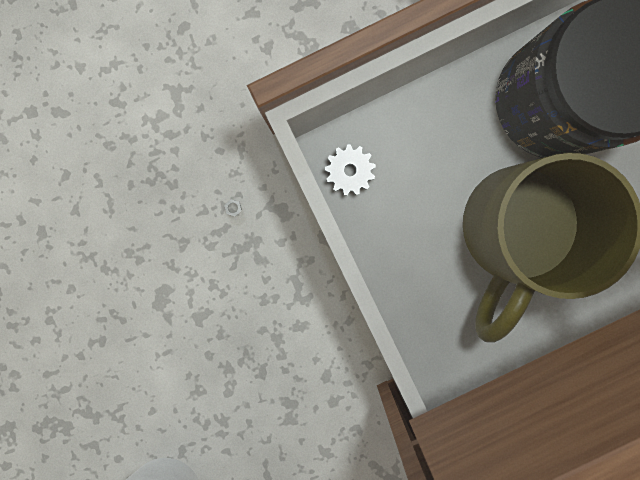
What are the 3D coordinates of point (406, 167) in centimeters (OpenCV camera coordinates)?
(5.4, -4.5, 52.2)

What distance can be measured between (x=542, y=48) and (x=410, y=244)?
154 millimetres

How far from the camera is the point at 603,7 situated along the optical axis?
399 mm

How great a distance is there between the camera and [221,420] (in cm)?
53.7

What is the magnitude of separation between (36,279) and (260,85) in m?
0.23

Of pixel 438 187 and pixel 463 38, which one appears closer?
pixel 463 38

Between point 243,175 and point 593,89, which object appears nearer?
point 593,89

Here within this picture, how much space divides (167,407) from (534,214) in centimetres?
26.2

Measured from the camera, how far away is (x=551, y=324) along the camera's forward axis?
52.5 cm

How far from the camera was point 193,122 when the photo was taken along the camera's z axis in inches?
20.90

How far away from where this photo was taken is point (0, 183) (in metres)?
0.53

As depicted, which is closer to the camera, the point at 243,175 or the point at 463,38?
the point at 463,38

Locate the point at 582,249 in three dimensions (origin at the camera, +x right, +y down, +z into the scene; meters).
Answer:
(0.156, 0.006, 0.496)

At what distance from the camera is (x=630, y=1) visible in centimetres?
39.9

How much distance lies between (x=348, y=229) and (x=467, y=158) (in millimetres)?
86

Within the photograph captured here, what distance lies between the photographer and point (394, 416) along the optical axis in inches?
17.58

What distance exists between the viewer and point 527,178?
0.52 metres
